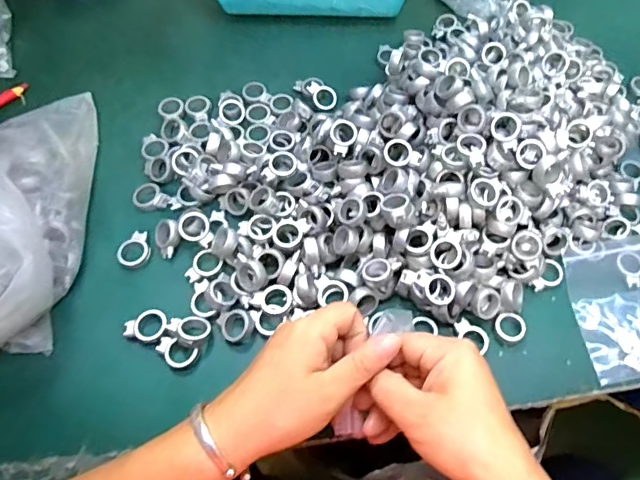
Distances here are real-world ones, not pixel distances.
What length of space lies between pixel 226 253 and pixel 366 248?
12.1cm

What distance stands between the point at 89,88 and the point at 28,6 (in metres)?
0.14

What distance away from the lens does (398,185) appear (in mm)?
411

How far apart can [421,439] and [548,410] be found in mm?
345

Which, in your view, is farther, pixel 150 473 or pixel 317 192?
pixel 317 192

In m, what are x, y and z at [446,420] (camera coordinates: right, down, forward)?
(0.072, 0.100, 0.271)

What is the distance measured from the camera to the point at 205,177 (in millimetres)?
464

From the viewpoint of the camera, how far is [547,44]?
434mm

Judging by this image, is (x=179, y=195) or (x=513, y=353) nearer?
(x=513, y=353)

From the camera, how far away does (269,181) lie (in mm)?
459

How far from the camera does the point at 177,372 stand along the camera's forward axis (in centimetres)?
42.2

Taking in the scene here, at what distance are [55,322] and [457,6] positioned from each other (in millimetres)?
538

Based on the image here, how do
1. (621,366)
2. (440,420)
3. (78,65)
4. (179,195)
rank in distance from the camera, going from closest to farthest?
(440,420) → (621,366) → (179,195) → (78,65)

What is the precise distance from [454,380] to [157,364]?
0.837 feet

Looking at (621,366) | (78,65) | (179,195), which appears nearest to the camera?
(621,366)

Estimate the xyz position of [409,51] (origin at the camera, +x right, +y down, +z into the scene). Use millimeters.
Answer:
(99, -206, 499)

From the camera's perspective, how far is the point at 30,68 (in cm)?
56.7

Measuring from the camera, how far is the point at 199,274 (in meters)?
0.45

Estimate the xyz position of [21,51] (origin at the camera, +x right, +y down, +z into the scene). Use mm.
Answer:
(-325, -213, 575)

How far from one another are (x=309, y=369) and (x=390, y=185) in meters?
0.19

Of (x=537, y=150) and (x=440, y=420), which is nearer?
(x=440, y=420)

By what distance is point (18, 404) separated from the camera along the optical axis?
0.43 m

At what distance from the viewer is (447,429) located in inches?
10.62
